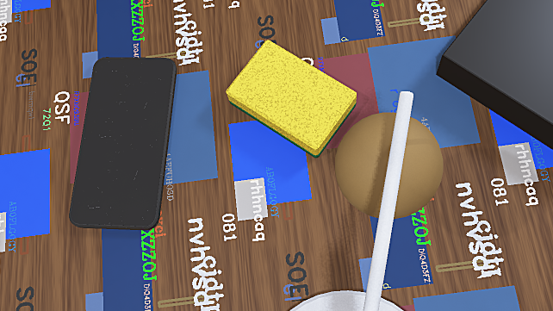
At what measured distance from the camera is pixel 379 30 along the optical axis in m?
0.602

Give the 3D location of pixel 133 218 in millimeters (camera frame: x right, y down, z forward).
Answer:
(-120, 53, 551)

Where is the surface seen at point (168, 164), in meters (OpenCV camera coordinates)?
(-0.095, 0.008, 0.574)

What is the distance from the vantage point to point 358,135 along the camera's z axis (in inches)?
15.32

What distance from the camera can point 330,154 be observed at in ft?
1.853

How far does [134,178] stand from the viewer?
56.3 cm

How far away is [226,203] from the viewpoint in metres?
0.557

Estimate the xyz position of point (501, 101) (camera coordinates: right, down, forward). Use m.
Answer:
(0.187, -0.045, 0.542)

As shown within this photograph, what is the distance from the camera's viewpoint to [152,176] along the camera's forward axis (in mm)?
562

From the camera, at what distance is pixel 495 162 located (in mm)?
550

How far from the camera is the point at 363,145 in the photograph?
0.383 metres

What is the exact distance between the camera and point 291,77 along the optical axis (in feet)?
1.854

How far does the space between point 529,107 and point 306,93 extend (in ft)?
0.596
